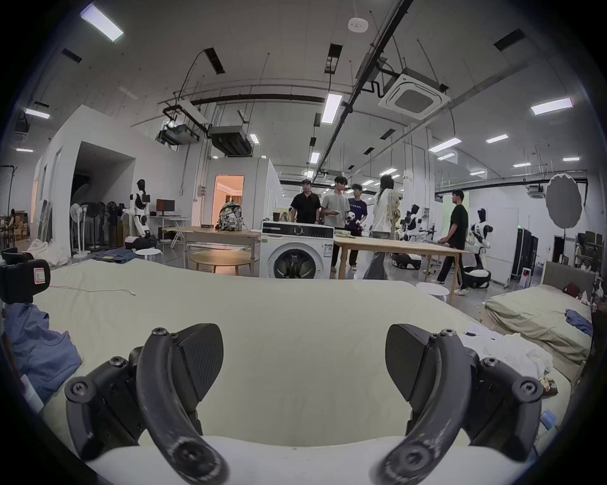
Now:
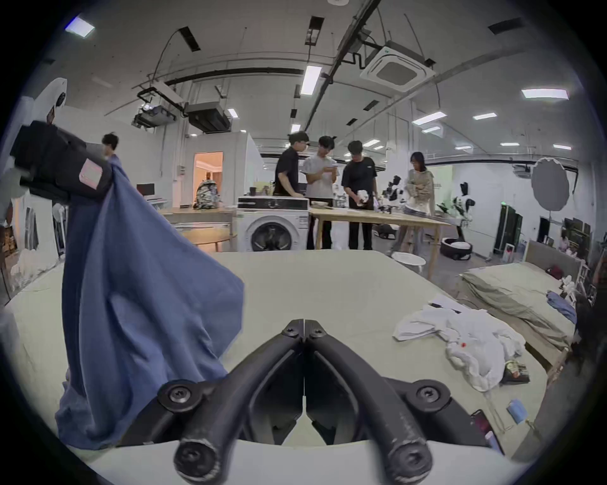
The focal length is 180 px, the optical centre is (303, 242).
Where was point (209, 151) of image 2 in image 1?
[230, 174]
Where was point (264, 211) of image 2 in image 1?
[289, 237]
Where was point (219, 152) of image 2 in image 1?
[240, 175]
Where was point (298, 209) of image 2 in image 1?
[323, 237]
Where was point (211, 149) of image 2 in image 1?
[233, 173]
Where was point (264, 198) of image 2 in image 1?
[289, 224]
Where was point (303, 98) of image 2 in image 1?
[323, 127]
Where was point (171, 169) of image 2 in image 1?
[192, 188]
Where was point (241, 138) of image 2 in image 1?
[262, 164]
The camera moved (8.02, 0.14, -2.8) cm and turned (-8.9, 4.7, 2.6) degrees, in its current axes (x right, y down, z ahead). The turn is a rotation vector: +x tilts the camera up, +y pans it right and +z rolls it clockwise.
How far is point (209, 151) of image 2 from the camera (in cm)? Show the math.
In image 1: (230, 174)
Lens distortion: too large to triangulate
Depth ≈ 529.0 cm
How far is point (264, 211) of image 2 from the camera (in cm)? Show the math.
In image 1: (289, 237)
Lens distortion: small
Without the rotation = (289, 237) rotated by (8.9, -4.7, -2.6) degrees = (273, 209)
Shift in x = 273 - 264 = 9 px, too small to triangulate
Depth ≈ 138.6 cm
